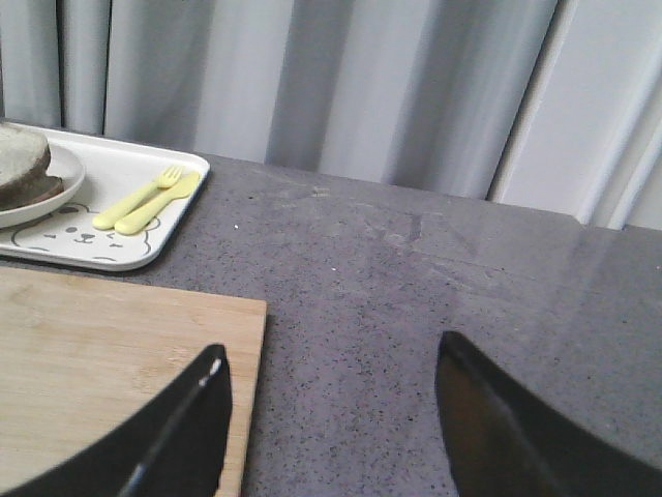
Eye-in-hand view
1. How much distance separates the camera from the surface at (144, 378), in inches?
Its depth is about 12.5 inches.
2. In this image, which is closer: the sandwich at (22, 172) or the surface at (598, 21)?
The sandwich at (22, 172) is closer to the camera.
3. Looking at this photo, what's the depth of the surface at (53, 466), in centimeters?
I'd estimate 25.9 centimeters.
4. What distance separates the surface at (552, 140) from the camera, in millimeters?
It's 685 millimeters away.
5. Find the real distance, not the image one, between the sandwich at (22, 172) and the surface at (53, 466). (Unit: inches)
They're about 11.4 inches apart.
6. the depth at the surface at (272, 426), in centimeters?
About 32.5 centimeters.
